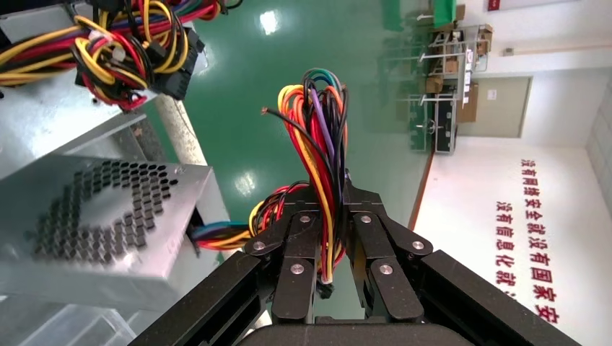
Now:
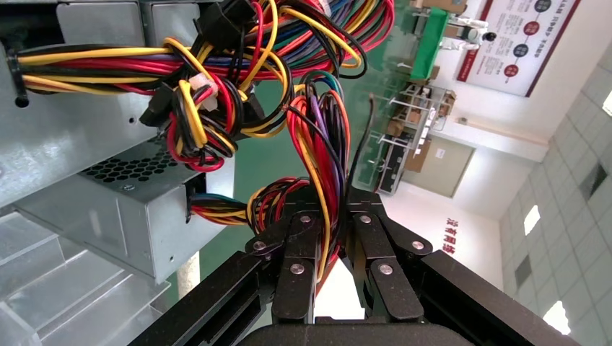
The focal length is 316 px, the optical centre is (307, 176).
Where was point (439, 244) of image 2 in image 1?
[517, 190]
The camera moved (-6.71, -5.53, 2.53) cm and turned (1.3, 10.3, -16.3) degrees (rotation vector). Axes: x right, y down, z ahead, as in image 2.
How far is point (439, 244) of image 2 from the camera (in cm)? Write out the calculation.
Match in image 1: (517, 190)
Lens distortion: small
Corrected for the turn = (517, 190) rotated by (-1.3, -10.3, 16.3) degrees = (432, 241)
Shift in x = 432 - 439 = -7 px, too small to triangulate
Estimated depth ≈ 649.7 cm
